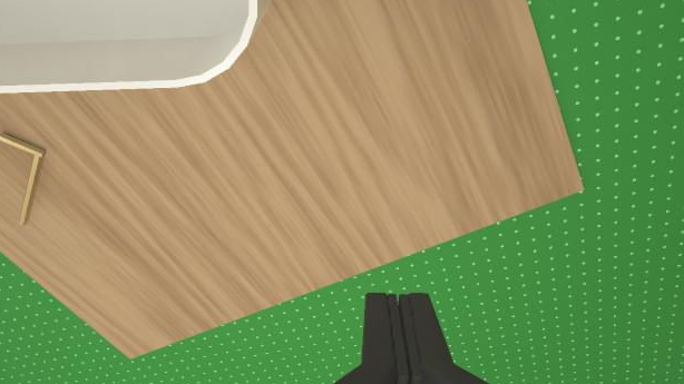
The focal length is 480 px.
1. please estimate depth for the hex key at (32, 174)
I need it in millimeters.
244 millimetres
2. distance camera the spot at (16, 368)
I need it in millimeters.
346 millimetres
3. What's the distance from my viewpoint to the spot at (625, 318)? I need it in millimeters.
308 millimetres
4. Looking at this photo, would you say the spot at (463, 145) is nearer to the camera than the spot at (205, 248)? Answer yes or no.
Yes
5. What's the length of the vector from the spot at (313, 282) to the spot at (255, 202)? I need it in millimeters.
66 millimetres
6. How far is it from the spot at (16, 368) over to the hex key at (32, 174)? I need it in millimeters.
188 millimetres
7. how far away is the spot at (498, 256) from the camera in this shot
I need it in millimeters.
280 millimetres
8. camera to the spot at (313, 282) distance pls
I need it in millimeters.
291 millimetres
